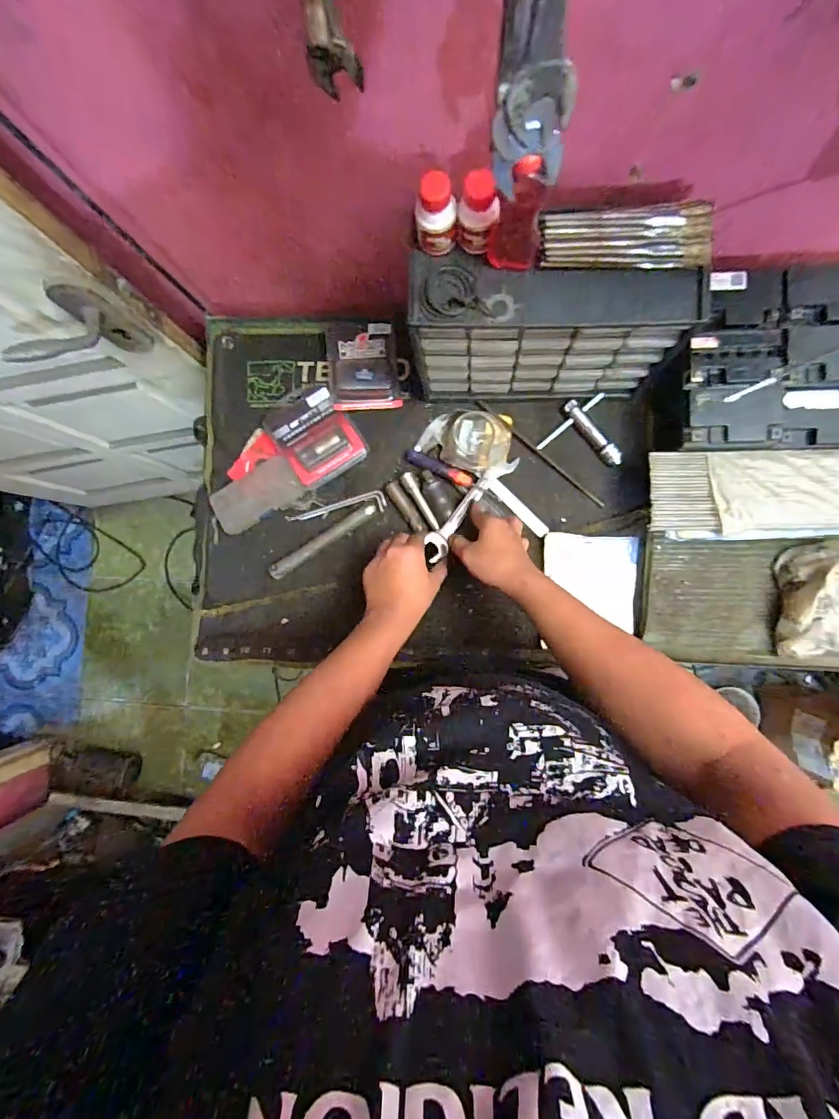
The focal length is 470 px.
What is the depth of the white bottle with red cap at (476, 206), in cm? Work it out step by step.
Edges: (478, 168), (478, 255)
Physical size ≈ 8.3 cm
Size in pixels = 255 − 168 = 87 px
Distance = focal length × physical size ÷ size in pixels = 470 × 8.3 ÷ 87 = 44.8 cm
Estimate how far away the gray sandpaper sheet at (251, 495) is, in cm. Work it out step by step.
Edges: (216, 521), (294, 471)
Physical size ≈ 13.7 cm
Size in pixels = √((294 − 216)² + (521 − 471)²) = 93 px
Distance = focal length × physical size ÷ size in pixels = 470 × 13.7 ÷ 93 = 69.2 cm
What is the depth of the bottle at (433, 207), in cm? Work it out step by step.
Edges: (435, 169), (435, 256)
Physical size ≈ 8.3 cm
Size in pixels = 256 − 169 = 87 px
Distance = focal length × physical size ÷ size in pixels = 470 × 8.3 ÷ 87 = 44.8 cm
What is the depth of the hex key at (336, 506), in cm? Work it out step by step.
Edges: (286, 515), (386, 504)
Physical size ≈ 15.2 cm
Size in pixels = √((386 − 286)² + (515 − 504)²) = 101 px
Distance = focal length × physical size ÷ size in pixels = 470 × 15.2 ÷ 101 = 70.7 cm
